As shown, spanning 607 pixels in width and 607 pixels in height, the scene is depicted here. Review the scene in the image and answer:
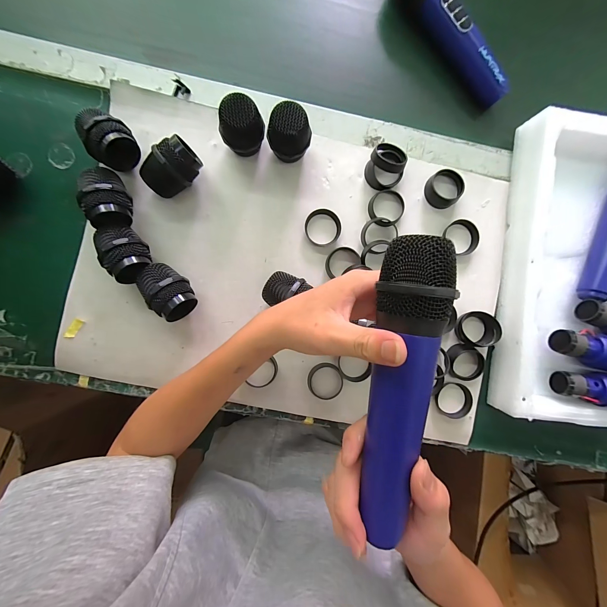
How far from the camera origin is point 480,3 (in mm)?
427

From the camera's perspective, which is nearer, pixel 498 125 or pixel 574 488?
pixel 498 125

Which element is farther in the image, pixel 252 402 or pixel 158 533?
pixel 252 402

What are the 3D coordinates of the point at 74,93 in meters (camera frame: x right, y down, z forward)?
(-0.268, -0.246, 0.322)

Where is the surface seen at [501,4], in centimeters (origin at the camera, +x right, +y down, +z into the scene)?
(30.1, -45.3, 41.8)

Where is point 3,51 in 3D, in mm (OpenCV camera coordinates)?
(-346, -291, 317)

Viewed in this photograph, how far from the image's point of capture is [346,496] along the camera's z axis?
0.19m

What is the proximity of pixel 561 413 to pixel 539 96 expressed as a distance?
0.41m

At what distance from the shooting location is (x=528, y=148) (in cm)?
33.1

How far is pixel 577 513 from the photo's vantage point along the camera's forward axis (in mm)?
613

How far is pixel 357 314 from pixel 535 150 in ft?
1.05

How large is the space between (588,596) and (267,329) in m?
0.94

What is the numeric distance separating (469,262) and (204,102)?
1.263ft

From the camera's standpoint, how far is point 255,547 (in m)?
0.29

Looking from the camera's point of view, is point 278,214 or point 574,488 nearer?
point 278,214

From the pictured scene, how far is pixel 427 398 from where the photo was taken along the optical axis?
176 millimetres

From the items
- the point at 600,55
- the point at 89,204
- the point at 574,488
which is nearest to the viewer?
the point at 89,204

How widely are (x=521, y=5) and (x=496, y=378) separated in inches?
21.47

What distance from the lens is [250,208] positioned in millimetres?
337

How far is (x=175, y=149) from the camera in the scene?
284 millimetres

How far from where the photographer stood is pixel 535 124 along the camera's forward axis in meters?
0.33

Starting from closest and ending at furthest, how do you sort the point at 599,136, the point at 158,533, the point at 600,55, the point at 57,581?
the point at 57,581 < the point at 158,533 < the point at 599,136 < the point at 600,55

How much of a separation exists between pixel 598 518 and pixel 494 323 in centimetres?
53.9
